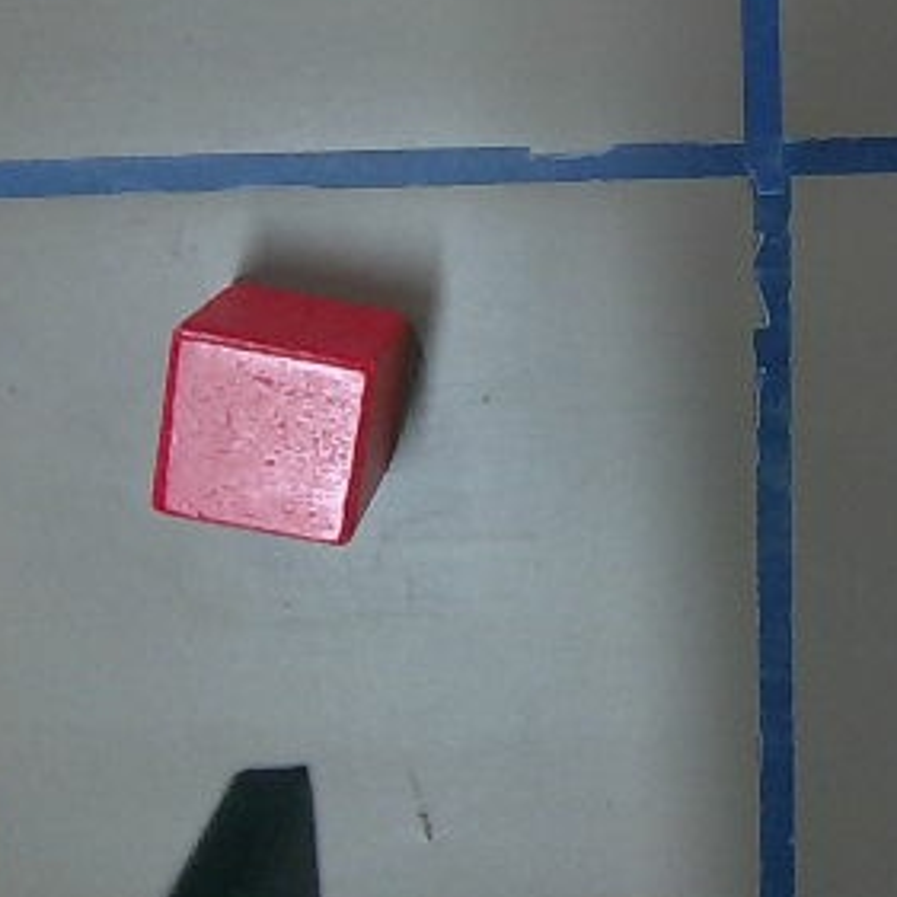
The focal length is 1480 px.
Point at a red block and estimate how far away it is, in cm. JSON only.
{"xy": [288, 381], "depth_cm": 35.4}
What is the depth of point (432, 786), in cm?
43.2
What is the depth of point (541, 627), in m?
0.422
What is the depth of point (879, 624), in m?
0.420
